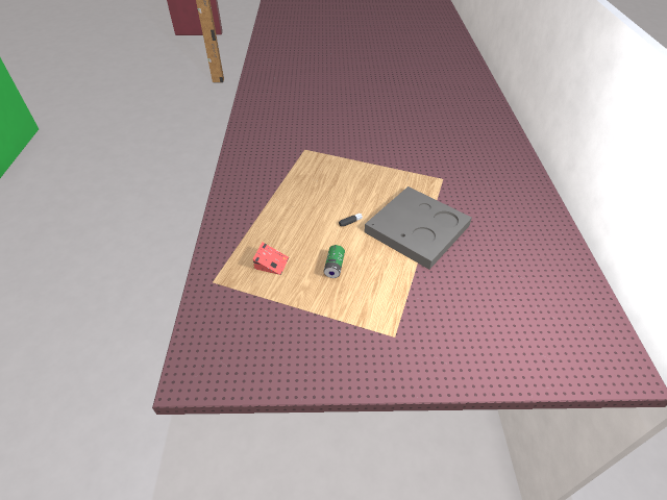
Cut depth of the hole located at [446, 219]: 0.007 m
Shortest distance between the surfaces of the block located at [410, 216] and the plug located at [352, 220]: 0.029 m
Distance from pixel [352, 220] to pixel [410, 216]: 0.125 m
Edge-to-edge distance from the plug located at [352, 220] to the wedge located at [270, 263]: 0.139 m
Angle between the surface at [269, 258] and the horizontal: 28°
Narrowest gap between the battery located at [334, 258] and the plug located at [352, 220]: 0.083 m
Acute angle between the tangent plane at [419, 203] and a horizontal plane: 6°
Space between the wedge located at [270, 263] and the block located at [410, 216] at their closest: 0.174 m
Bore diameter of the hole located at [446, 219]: 0.053 m
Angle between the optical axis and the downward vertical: 43°
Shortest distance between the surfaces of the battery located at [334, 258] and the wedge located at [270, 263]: 0.081 m
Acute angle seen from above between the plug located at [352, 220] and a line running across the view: 30°
